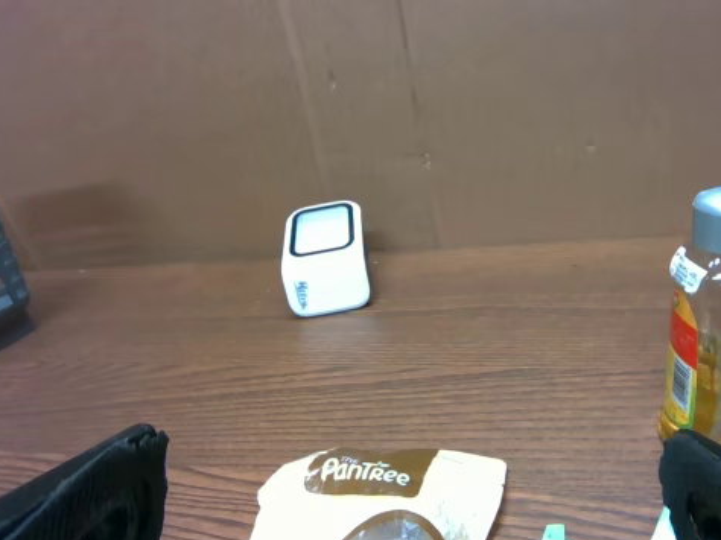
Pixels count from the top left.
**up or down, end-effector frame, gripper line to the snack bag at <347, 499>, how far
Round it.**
down: 15 cm

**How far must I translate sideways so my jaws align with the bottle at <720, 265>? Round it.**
right: 14 cm

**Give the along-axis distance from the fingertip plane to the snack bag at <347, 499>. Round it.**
12 cm

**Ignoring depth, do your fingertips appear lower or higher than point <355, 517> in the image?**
higher

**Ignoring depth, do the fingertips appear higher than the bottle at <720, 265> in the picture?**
no

